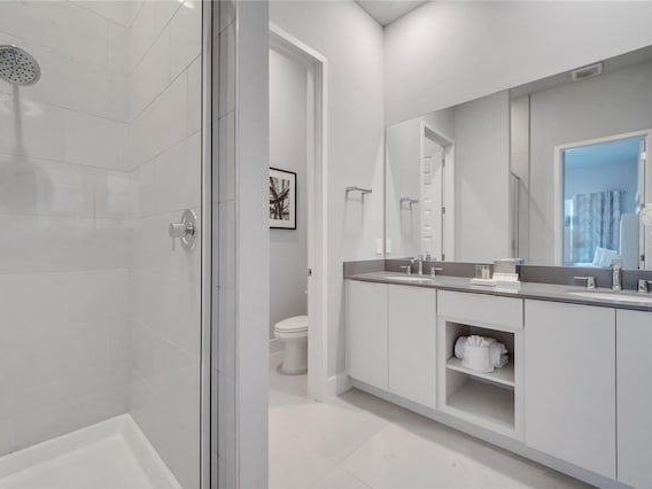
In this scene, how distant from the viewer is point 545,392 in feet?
4.54

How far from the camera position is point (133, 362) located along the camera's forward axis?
5.13 feet

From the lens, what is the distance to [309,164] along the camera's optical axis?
213 centimetres

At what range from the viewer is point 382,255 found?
257 centimetres

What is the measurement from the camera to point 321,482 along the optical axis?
1.36 meters

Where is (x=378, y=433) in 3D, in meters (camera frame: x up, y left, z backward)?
(-1.06, -0.29, -1.72)

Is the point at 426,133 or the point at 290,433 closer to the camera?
the point at 290,433

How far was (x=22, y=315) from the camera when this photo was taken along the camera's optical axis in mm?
1361

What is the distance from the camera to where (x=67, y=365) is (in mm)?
1479

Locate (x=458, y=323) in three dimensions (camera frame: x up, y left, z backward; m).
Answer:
(-0.46, -0.77, -1.79)

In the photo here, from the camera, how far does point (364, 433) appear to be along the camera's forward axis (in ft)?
5.64

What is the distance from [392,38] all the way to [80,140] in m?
2.38

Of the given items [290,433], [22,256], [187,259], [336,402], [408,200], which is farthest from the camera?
[408,200]

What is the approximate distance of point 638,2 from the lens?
5.02ft

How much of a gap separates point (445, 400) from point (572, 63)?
2.04 m

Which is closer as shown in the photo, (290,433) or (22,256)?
(22,256)

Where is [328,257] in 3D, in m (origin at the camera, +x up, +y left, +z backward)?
(-0.09, -0.02, -2.14)

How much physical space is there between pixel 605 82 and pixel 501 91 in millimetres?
526

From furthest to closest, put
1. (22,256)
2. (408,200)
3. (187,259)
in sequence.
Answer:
(408,200) → (22,256) → (187,259)

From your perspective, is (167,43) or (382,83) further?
(382,83)

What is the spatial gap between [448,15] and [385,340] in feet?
7.78

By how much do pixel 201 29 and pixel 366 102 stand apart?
172 cm

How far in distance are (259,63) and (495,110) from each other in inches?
71.0
